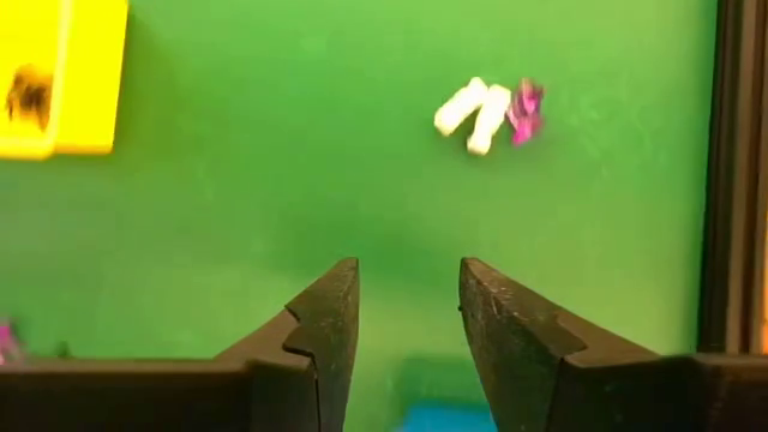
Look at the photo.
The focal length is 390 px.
need to line up on the yellow basket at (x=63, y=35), how much each way
[inches] Just the number. Positive means right and down.
[-6.1, -2.8]
How far forward must the end effector still travel before its fingertips draw even with the yellow basket? [inches] Just the number.
3.8
